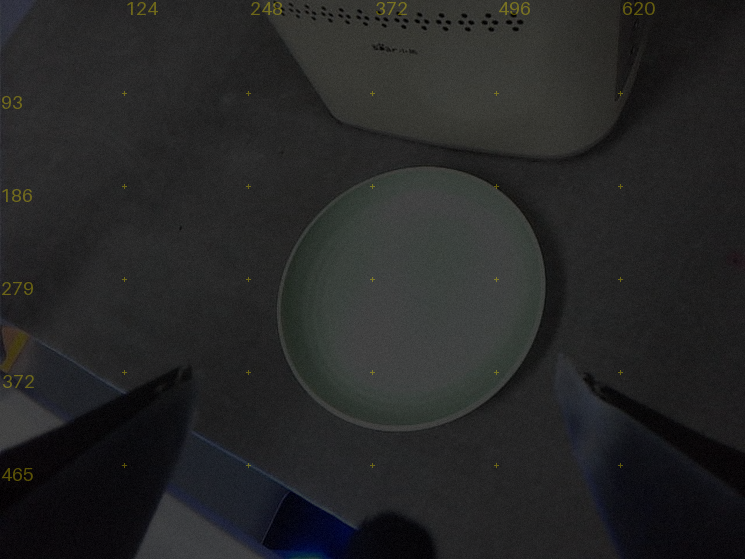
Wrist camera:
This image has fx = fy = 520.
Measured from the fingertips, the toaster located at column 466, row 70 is 0.249 metres away.
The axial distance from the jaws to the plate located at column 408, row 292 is 0.251 metres.
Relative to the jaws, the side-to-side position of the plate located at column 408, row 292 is 0.021 metres to the right.
